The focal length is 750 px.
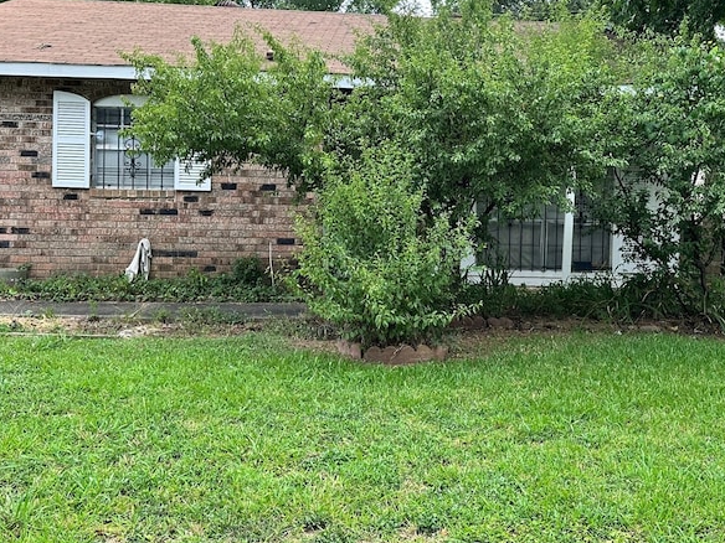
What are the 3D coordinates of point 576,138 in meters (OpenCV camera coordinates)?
(1.83, -1.14, 6.16)

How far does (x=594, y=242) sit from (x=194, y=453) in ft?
25.0

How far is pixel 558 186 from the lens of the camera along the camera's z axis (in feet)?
21.1

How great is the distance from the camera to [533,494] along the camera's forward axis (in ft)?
11.3

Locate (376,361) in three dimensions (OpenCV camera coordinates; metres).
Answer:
(0.13, 0.71, 6.02)

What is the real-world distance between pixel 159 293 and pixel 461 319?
3839 millimetres

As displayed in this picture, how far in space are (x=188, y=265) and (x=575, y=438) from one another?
691 centimetres

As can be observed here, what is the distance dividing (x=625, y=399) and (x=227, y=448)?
8.40ft

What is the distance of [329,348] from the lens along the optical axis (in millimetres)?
6434

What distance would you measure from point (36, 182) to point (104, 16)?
329cm

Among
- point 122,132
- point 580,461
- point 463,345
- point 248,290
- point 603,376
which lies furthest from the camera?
point 248,290

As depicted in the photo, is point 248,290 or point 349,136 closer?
point 349,136

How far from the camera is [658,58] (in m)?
6.89

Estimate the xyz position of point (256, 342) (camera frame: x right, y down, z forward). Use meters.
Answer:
(-0.91, 0.62, 6.70)

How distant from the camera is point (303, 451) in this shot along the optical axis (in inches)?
158

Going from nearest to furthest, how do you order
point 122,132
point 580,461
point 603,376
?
point 580,461 < point 603,376 < point 122,132

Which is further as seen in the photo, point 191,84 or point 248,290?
point 248,290

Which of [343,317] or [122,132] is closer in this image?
[343,317]

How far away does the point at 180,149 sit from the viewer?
731cm

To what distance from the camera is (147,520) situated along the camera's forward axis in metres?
3.30

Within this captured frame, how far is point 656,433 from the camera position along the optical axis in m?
4.21

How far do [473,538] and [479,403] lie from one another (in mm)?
1816

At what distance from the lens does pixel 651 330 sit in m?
7.19
